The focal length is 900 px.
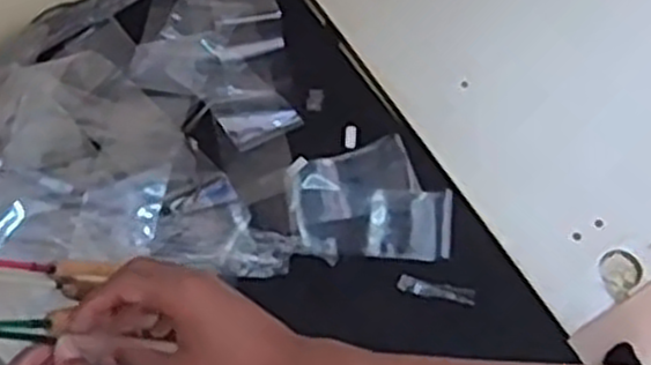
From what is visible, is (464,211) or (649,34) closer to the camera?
(464,211)

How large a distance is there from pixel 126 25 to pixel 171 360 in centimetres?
38.6

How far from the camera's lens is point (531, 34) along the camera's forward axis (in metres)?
1.010

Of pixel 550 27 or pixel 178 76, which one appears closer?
pixel 178 76

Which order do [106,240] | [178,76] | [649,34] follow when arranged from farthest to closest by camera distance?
[649,34] → [178,76] → [106,240]

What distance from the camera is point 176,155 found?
0.746 m

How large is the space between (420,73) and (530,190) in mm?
194

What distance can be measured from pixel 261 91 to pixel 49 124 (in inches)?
7.19

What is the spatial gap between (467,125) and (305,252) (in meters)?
0.411

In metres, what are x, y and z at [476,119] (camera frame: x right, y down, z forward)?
(0.181, -0.075, 1.071)

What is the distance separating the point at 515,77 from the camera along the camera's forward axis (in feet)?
3.415

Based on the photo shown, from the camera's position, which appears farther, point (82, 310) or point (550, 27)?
point (550, 27)

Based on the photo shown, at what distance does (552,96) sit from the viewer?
1036 mm

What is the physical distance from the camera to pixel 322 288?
0.739m

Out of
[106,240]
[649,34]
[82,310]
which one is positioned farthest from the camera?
[649,34]

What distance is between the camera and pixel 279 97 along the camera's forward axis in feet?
2.574

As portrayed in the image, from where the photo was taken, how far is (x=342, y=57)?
81.7cm

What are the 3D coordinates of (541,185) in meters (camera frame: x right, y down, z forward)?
(0.259, 0.003, 1.077)

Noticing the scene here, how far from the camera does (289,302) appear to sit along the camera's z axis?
29.27 inches

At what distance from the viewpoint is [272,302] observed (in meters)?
0.744

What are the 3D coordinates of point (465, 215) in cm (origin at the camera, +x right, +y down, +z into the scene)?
(11.8, 2.8, 75.6)

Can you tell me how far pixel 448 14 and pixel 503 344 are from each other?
1.476 ft

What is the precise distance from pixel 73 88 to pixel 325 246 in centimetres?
26.3
